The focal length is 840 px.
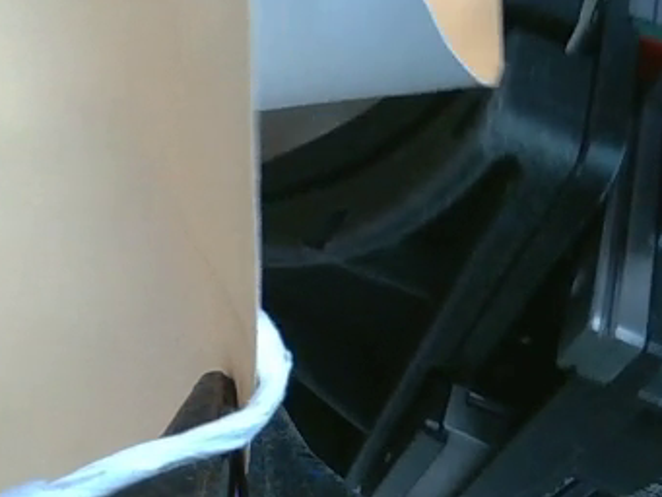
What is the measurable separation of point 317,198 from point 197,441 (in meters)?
0.06

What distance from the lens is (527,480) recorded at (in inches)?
5.54

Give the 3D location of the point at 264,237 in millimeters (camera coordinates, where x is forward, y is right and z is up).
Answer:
(149, -12, 2)

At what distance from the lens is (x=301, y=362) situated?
0.16 meters

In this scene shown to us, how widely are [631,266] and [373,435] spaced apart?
0.07 m

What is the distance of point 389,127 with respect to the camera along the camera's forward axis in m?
0.14

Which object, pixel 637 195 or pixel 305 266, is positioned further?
pixel 305 266

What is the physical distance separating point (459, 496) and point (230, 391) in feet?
0.16

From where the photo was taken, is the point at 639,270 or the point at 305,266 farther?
the point at 305,266

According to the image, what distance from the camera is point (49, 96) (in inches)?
6.35

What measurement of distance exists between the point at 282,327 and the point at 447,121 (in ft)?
0.19

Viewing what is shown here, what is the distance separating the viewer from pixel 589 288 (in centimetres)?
10.3

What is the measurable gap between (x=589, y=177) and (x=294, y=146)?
6.8 centimetres

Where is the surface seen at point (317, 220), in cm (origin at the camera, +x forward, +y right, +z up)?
(14.2, -0.3, 0.5)

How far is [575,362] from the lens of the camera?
102 millimetres

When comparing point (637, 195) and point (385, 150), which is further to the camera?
point (385, 150)

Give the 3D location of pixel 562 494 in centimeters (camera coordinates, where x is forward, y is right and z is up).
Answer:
(14.5, 3.9, -4.2)

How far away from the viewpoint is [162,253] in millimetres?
163

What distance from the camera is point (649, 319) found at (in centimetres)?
9.8

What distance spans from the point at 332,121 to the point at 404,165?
0.03 metres

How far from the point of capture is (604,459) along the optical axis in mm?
132
